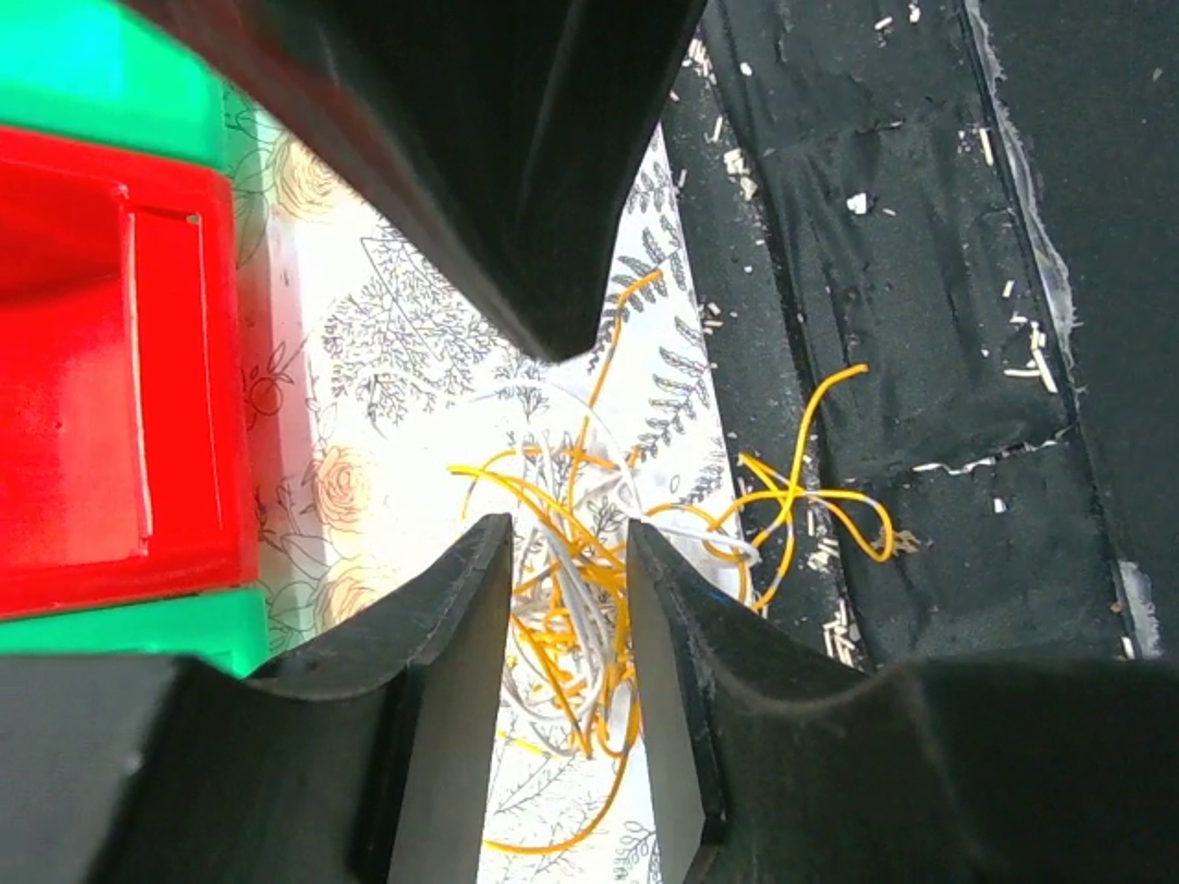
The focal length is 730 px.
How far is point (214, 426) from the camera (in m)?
0.20
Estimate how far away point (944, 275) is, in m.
0.20
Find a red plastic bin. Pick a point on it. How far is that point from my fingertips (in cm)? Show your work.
Where the fingertips would meet: at (568, 536), depth ~ 14.9 cm
Red plastic bin: at (76, 387), depth ~ 24.6 cm
Forward = object depth - fingertip depth = 24.6 - 14.9 = 9.7 cm
Right of the fingertips ~ -17.0 cm
Down from the fingertips ~ -3.9 cm
Straight-line distance = sqrt(forward**2 + right**2 + down**2) = sqrt(9.7**2 + (-17.0)**2 + (-3.9)**2) = 20.0 cm
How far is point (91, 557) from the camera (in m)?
0.24
